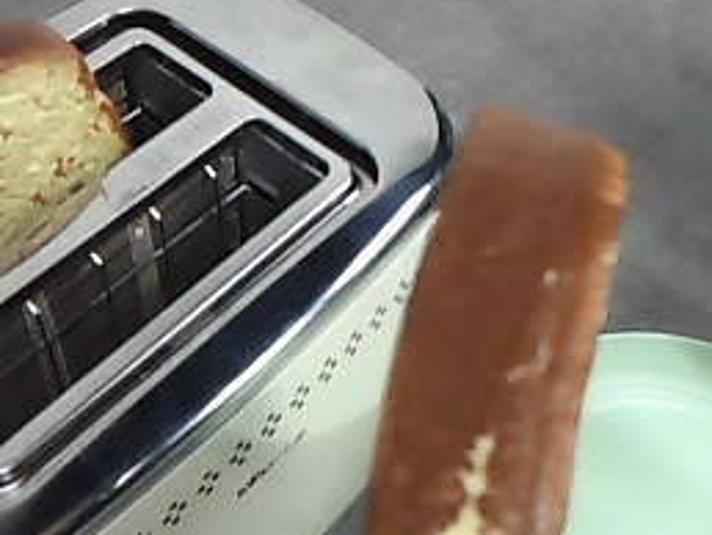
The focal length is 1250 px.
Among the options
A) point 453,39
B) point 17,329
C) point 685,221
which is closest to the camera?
point 17,329

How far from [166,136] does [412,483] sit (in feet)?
1.111

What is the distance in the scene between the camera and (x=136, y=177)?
0.411 metres

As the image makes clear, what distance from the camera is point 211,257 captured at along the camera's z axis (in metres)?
0.451

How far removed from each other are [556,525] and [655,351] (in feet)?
1.613

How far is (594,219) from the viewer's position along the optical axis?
0.314 ft

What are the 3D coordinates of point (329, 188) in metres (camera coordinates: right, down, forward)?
(-0.008, -0.025, 0.403)

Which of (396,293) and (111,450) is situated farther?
(396,293)

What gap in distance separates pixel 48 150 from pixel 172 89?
5.8 cm

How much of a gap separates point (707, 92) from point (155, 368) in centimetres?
44.7

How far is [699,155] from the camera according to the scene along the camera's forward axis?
674 mm

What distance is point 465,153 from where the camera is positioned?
103mm

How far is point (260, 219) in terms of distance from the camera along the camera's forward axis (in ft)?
1.463

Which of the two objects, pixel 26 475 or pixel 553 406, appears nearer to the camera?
pixel 553 406

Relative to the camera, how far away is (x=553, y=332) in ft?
0.298

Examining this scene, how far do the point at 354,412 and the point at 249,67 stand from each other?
127mm

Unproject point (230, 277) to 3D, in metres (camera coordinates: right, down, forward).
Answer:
(-0.037, 0.003, 0.381)

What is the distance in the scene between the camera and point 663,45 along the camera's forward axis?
2.380 ft

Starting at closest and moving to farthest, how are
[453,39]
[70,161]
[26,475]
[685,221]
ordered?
[26,475]
[70,161]
[685,221]
[453,39]

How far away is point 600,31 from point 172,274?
0.386m

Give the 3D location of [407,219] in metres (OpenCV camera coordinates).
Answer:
(0.016, -0.016, 0.401)

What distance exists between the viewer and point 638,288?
2.029ft
